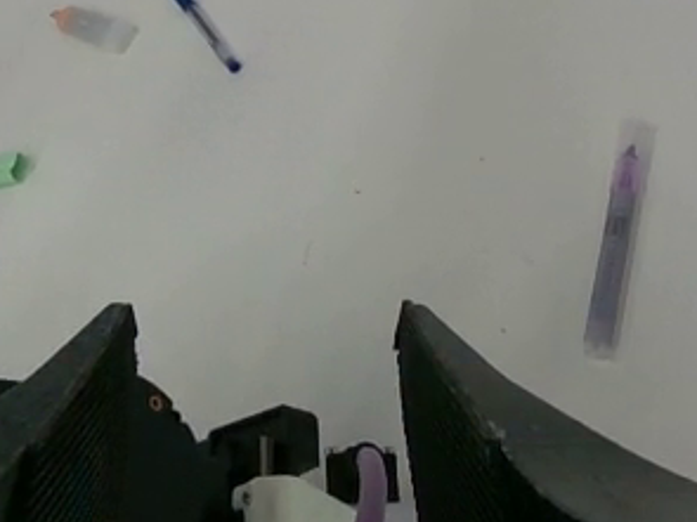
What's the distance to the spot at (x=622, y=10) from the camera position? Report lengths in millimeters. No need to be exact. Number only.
493
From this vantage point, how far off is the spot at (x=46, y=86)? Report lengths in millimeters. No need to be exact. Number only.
705
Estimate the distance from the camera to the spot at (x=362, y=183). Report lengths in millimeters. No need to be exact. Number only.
524
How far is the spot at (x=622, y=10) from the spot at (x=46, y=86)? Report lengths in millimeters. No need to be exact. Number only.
438
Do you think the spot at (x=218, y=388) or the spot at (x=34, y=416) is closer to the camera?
spot at (x=34, y=416)
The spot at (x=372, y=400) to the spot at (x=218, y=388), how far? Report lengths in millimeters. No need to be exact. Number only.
94
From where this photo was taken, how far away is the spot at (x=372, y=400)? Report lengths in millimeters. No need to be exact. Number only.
466
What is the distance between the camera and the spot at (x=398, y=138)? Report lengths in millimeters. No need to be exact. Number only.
526
